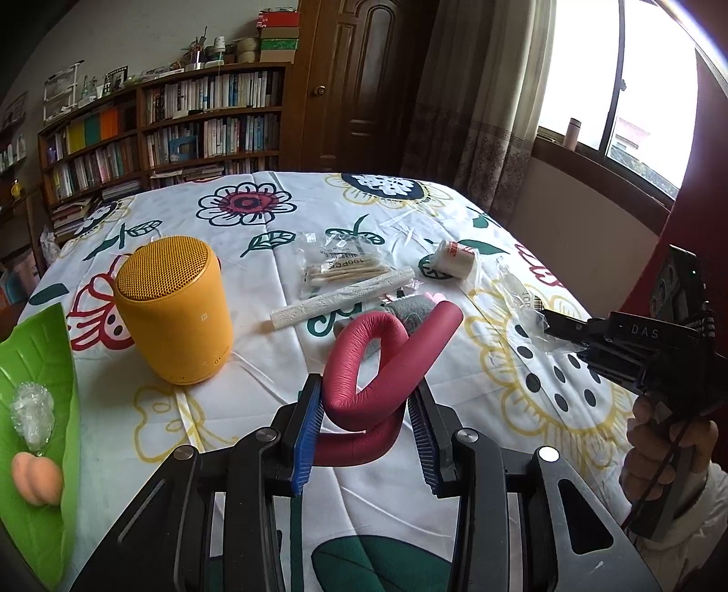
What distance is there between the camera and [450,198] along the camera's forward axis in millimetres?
509

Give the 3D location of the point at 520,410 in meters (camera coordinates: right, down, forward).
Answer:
(0.125, 0.082, 0.190)

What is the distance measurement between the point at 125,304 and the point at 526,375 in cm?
29.9

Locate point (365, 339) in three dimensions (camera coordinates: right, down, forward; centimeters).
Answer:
(0.0, 1.4, 12.8)

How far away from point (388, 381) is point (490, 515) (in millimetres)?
63

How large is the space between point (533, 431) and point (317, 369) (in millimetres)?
175

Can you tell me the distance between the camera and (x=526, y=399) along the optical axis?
0.199 metres

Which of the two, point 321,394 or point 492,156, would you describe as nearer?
point 321,394

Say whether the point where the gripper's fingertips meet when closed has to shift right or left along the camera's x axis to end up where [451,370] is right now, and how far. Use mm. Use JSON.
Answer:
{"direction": "right", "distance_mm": 68}

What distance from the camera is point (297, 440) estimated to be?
73 millimetres

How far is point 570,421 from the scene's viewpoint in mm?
184

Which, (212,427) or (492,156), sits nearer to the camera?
(212,427)

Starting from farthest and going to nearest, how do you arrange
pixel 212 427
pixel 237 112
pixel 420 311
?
pixel 237 112
pixel 420 311
pixel 212 427

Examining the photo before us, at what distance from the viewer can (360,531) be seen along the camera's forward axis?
0.119 m

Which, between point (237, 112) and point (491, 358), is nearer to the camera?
point (491, 358)

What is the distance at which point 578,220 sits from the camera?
0.890m

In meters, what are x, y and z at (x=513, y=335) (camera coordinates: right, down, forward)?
(0.149, 0.027, 0.252)

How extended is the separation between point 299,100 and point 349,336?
1710 millimetres

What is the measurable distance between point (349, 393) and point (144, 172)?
1676mm

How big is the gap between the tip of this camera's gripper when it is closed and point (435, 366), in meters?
0.099

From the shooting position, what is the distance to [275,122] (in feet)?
3.953

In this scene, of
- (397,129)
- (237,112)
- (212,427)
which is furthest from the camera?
(397,129)

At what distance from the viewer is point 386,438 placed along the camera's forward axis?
0.338 ft

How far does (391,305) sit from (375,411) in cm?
12.7

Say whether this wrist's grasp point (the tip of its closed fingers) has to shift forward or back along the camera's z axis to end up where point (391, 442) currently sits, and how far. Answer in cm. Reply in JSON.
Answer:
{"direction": "back", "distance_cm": 2.6}

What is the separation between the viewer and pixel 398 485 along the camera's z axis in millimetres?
142

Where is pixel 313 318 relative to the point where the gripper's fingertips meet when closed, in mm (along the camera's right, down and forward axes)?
(-42, -27, 98)
